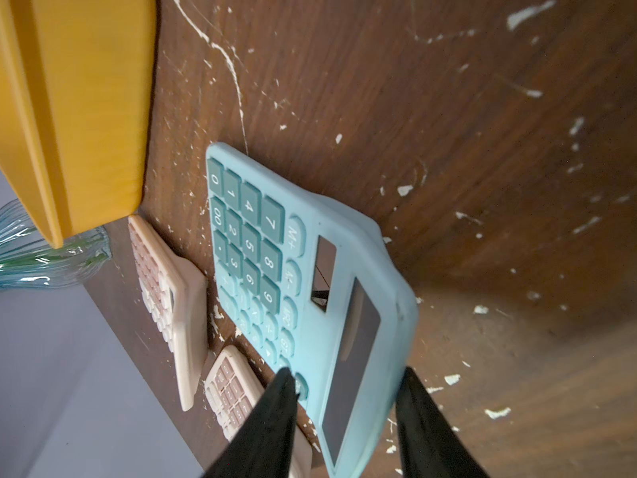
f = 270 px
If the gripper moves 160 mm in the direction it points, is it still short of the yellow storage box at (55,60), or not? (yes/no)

No.

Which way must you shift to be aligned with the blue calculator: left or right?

Left.

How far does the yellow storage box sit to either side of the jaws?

Left by 134 mm.

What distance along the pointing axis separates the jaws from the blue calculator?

23 mm.

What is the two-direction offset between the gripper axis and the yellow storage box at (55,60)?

Left by 134 mm and up by 99 mm.

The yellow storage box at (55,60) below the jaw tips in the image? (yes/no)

No.

